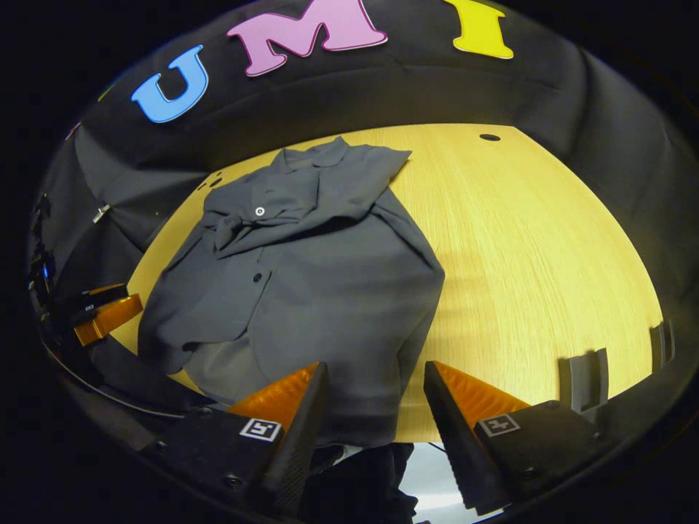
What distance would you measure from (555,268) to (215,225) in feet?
1.756

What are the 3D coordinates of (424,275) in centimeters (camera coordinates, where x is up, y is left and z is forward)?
(-1.6, -7.9, 23.8)

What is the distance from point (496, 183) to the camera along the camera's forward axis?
317 millimetres

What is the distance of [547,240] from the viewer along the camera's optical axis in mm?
220

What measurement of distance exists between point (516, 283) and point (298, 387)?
23.4cm

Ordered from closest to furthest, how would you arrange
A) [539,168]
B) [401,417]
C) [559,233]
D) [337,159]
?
1. [401,417]
2. [559,233]
3. [539,168]
4. [337,159]

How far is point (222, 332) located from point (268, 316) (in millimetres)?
71

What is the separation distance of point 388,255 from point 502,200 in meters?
0.208

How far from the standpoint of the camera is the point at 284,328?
0.239m

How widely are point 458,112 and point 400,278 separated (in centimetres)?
60.9

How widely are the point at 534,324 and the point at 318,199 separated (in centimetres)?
36.2

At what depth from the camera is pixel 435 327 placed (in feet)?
0.669

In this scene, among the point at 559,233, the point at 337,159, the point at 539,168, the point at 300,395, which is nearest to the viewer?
the point at 300,395

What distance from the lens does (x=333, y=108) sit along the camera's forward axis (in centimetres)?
52.6

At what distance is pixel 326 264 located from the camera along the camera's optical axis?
0.949ft

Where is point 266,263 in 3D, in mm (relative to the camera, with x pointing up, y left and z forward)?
(-2, 120, 321)

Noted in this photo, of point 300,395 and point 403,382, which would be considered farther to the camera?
point 403,382

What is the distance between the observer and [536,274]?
200mm

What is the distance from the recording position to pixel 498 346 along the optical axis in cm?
17.0

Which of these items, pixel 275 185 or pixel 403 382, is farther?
pixel 275 185

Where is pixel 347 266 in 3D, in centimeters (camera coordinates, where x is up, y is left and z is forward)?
(-0.6, 0.2, 27.7)

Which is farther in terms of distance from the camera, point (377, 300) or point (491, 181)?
point (491, 181)

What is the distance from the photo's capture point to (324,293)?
259mm
